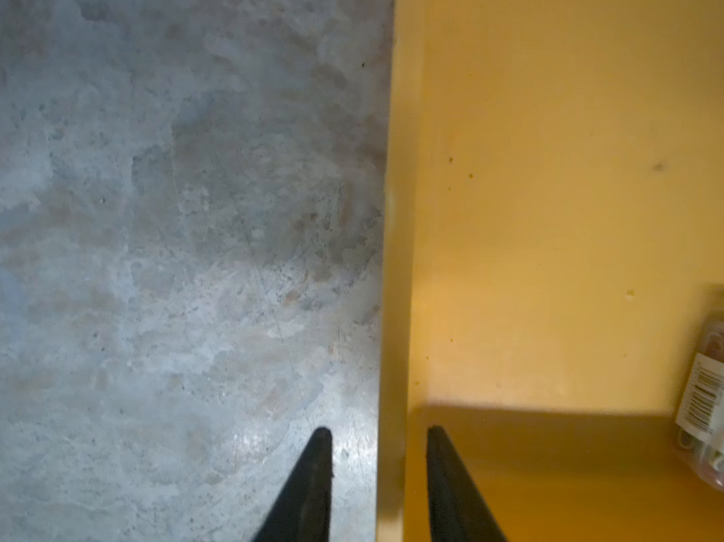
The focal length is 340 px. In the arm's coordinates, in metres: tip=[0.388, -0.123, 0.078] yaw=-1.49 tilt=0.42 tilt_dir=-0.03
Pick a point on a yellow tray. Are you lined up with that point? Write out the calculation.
Yellow tray: at (625, 153)
Going straight down, the gripper lands at: (371, 354)
Offset right in the image ≈ 0.120 m
Offset up in the image ≈ 0.090 m
Image right, in the arm's axes = (cos(yaw), sin(yaw)) = (cos(-1.49), sin(-1.49)) = (0.081, -0.997)
Image up, in the arm's axes = (-sin(yaw), cos(yaw)) = (0.997, 0.081)
Move = offset right · image right + offset up · image up = 0.120 · (0.081, -0.997) + 0.090 · (0.997, 0.081) = (0.099, -0.112) m
Goal = tip + move = (0.388, -0.123) + (0.099, -0.112) = (0.487, -0.235) m
Length of the move = √(0.099² + (-0.112)²) = 0.149 m
Lined up (within 0.02 m)? 0.149 ≥ 0.02, so no
